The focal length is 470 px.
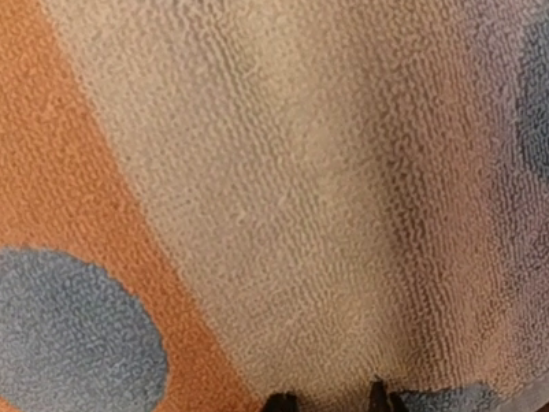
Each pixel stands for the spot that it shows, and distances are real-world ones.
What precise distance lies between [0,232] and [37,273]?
1.0 centimetres

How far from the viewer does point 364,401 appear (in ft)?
0.315

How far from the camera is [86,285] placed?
3.19 inches

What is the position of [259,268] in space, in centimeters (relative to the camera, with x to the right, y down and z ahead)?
(-0.3, 1.1, 8.4)

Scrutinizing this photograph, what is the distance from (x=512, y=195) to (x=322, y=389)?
0.057 m

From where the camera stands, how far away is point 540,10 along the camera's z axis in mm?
73

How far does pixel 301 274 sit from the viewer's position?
3.38 inches

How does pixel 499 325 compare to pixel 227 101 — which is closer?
pixel 227 101

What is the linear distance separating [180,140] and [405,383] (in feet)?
0.231

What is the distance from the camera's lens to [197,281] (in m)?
0.084

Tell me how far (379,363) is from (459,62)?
0.063 m

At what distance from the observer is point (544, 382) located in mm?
107

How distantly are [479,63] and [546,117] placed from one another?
0.066ft

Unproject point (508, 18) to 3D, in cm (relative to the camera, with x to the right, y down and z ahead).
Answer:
(4.3, -3.5, 7.3)

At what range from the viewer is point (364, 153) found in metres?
0.079

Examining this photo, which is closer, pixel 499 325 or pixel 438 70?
pixel 438 70

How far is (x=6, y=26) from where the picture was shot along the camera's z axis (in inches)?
2.52

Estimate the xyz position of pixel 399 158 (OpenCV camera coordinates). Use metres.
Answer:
(0.022, -0.008, 0.080)

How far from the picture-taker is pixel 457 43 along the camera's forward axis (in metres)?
0.074

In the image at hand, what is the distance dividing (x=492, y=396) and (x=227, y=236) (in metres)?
0.080
